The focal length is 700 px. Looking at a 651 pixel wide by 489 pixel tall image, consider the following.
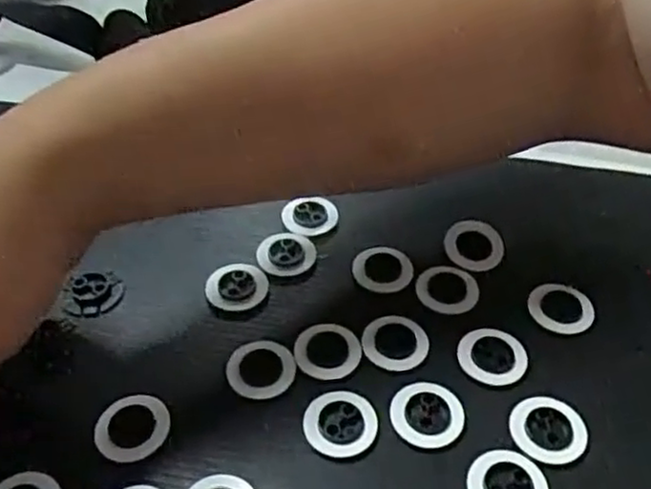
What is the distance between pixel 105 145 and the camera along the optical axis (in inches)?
8.91

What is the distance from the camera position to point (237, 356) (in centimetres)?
28.9

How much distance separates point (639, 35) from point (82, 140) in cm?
19.5

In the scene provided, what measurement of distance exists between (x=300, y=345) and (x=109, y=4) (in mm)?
364

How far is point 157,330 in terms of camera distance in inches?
12.13

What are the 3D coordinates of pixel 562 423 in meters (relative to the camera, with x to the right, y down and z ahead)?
(0.091, 0.069, 0.267)

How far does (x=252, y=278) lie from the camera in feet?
1.060

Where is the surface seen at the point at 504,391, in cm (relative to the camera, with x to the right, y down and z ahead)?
(7.2, 5.9, 28.1)

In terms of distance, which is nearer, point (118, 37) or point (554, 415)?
point (554, 415)

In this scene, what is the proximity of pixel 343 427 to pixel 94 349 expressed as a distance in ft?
0.370

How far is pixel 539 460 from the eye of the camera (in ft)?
0.846

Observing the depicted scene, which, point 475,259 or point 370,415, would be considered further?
point 475,259

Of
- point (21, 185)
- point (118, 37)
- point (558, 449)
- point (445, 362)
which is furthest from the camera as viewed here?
point (118, 37)

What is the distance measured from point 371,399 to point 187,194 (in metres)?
0.108

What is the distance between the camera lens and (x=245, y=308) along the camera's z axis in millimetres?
313

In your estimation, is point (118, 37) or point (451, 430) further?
point (118, 37)

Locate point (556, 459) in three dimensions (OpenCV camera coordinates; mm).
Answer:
(85, 80, 258)

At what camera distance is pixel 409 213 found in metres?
0.349

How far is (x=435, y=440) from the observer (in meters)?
0.264

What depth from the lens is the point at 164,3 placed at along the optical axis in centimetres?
46.3

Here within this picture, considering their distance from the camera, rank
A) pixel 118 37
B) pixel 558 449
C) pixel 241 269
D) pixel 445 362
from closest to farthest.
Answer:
pixel 558 449, pixel 445 362, pixel 241 269, pixel 118 37

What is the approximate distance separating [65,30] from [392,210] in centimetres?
25.7
